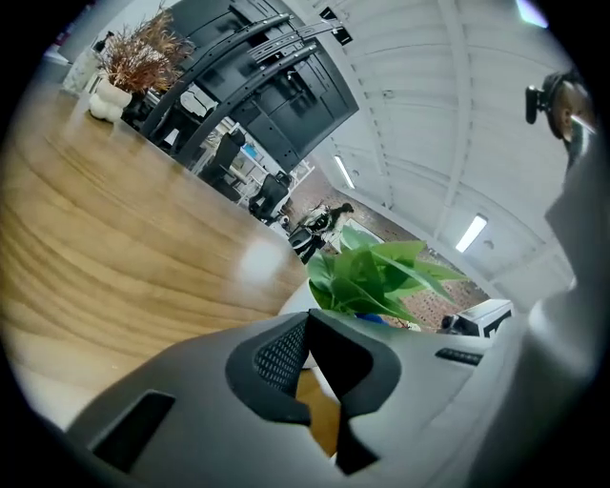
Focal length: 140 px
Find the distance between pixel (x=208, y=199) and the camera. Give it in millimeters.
334mm
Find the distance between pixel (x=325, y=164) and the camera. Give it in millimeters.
4058mm
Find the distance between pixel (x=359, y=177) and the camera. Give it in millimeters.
3964mm
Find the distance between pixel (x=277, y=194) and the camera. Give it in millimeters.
2262mm
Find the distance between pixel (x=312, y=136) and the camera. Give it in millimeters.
716mm
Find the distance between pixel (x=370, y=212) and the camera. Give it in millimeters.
4284mm
